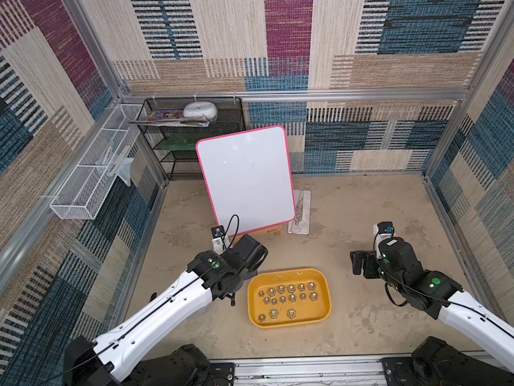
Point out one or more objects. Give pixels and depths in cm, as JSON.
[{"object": "yellow plastic storage box", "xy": [292, 297], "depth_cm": 87.8}, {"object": "white ruler package", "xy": [300, 224], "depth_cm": 105.6}, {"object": "magazine on shelf", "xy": [158, 118], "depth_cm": 92.5}, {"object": "white round device", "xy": [204, 110], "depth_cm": 90.1}, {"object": "black wire shelf rack", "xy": [173, 127], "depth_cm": 81.6}]
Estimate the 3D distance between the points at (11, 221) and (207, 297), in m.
0.453
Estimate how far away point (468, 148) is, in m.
1.001
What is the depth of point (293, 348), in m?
0.802
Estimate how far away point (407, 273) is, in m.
0.585
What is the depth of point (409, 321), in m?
0.844
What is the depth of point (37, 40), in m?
0.642
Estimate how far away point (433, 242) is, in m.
1.021
